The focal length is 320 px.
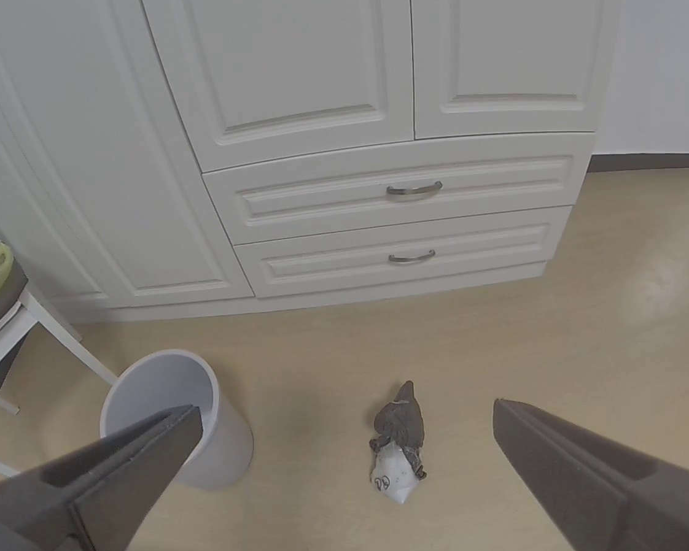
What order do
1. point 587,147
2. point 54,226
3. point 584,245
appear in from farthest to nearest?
point 584,245, point 54,226, point 587,147

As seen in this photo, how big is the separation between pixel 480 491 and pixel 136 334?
0.988 meters

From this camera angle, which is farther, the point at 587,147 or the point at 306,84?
the point at 587,147

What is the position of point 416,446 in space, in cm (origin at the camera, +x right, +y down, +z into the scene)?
(13.3, 31.6, 54.5)

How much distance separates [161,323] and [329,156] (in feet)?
2.406

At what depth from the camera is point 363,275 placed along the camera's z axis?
0.775 meters

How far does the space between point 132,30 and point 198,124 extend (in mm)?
192

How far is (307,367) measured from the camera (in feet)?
2.468

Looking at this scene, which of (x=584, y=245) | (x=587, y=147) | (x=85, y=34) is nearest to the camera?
(x=85, y=34)

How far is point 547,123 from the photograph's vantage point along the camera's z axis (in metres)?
0.500

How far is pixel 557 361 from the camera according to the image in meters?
0.665

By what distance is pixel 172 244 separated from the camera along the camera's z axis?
672mm

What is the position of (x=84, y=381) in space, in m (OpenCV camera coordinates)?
(-0.761, 0.328, 0.753)

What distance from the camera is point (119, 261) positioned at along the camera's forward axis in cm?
70.1

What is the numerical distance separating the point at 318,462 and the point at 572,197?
0.798m

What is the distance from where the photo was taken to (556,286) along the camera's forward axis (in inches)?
31.81

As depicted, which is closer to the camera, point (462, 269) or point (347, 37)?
point (347, 37)

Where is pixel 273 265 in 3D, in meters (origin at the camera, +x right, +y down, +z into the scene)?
(-0.165, -0.022, 0.735)

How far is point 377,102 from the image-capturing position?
0.479 meters

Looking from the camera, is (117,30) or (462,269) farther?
(462,269)

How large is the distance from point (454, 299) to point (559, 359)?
1.008 feet

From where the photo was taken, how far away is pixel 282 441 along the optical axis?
633mm

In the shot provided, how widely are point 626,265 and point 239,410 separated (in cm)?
119.4
